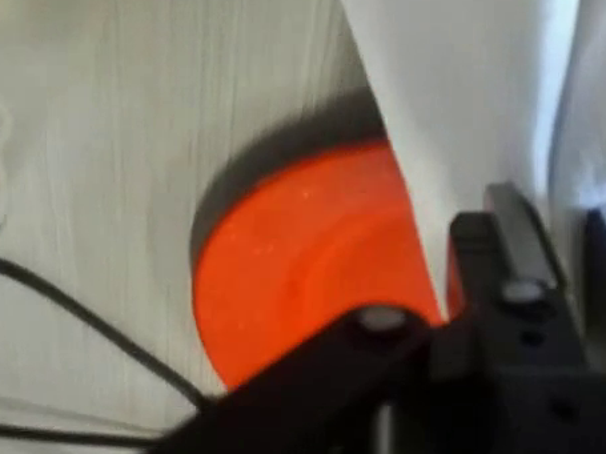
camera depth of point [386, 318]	0.120 metres.
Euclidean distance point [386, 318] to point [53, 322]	0.388 metres.
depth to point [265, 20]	0.303 metres.
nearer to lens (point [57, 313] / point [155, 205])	Point [155, 205].
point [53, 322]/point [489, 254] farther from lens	Point [53, 322].
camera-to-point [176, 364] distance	0.478 metres.
